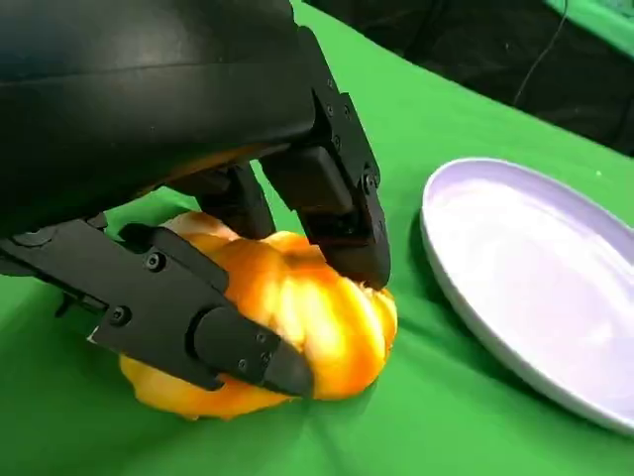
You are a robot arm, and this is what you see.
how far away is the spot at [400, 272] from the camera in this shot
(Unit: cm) That's 20.3 cm.
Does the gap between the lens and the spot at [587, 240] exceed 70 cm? no
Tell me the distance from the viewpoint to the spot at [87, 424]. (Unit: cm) The depth is 11.8 cm.
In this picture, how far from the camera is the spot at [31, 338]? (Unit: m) The spot at [31, 338] sits about 0.130 m away.
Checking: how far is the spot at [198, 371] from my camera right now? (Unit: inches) 3.7 in or so.
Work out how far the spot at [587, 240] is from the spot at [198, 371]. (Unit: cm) I get 28.4 cm.
